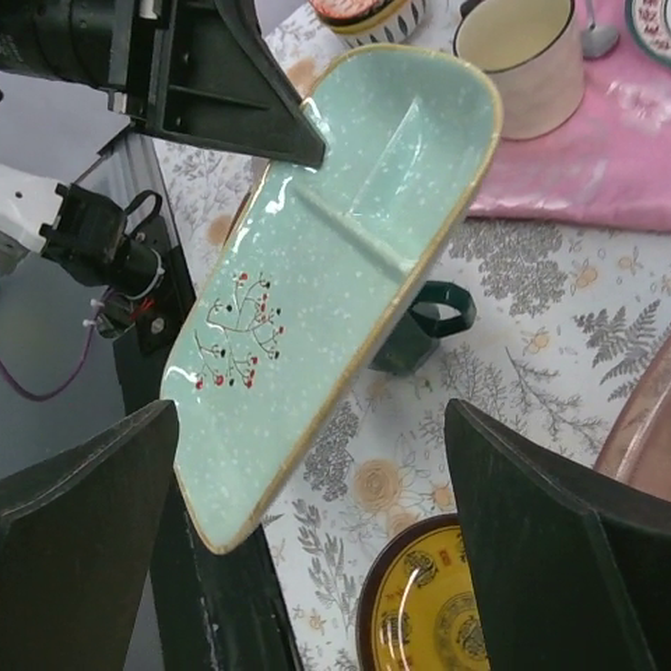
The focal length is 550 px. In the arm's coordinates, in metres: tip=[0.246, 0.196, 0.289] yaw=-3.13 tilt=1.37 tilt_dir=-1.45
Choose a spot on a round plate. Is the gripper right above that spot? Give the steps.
Round plate: at (418, 618)
Spot straight below the gripper: (517, 535)
Error right in the picture ≈ -0.071 m
Error up in the picture ≈ -0.049 m
Picture right, in the arm's axes = (cos(yaw), sin(yaw)) = (cos(-3.13), sin(-3.13)) = (-1.000, -0.012)
Picture up, in the arm's axes = (-sin(yaw), cos(yaw)) = (0.012, -1.000)
Move = error right × picture right + error up × picture up = -0.071 × (-1.000, -0.012) + (-0.049) × (0.012, -1.000) = (0.070, 0.050) m
Target = tip + move = (0.246, 0.196) + (0.070, 0.050) = (0.316, 0.246) m
Length of the move = √(0.070² + 0.050²) = 0.086 m
Lined up (within 0.02 m)? 0.086 ≥ 0.02, so no
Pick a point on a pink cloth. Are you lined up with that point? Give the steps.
Pink cloth: at (657, 153)
Spot straight below the gripper: (517, 535)
Error right in the picture ≈ 0.143 m
Error up in the picture ≈ 0.248 m
Picture right, in the arm's axes = (cos(yaw), sin(yaw)) = (cos(-3.13), sin(-3.13)) = (-1.000, -0.012)
Picture up, in the arm's axes = (-sin(yaw), cos(yaw)) = (0.012, -1.000)
Move = error right × picture right + error up × picture up = 0.143 × (-1.000, -0.012) + 0.248 × (0.012, -1.000) = (-0.140, -0.250) m
Target = tip + move = (0.246, 0.196) + (-0.140, -0.250) = (0.106, -0.054) m
Length of the move = √((-0.140)² + (-0.250)²) = 0.287 m
Lined up (within 0.02 m)? 0.287 ≥ 0.02, so no
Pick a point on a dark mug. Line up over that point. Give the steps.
Dark mug: at (413, 341)
Spot straight below the gripper: (517, 535)
Error right in the picture ≈ -0.041 m
Error up in the picture ≈ 0.127 m
Picture right, in the arm's axes = (cos(yaw), sin(yaw)) = (cos(-3.13), sin(-3.13)) = (-1.000, -0.012)
Picture up, in the arm's axes = (-sin(yaw), cos(yaw)) = (0.012, -1.000)
Move = error right × picture right + error up × picture up = -0.041 × (-1.000, -0.012) + 0.127 × (0.012, -1.000) = (0.043, -0.127) m
Target = tip + move = (0.246, 0.196) + (0.043, -0.127) = (0.289, 0.069) m
Length of the move = √(0.043² + (-0.127)²) = 0.134 m
Lined up already (within 0.02 m)? 0.134 ≥ 0.02, so no
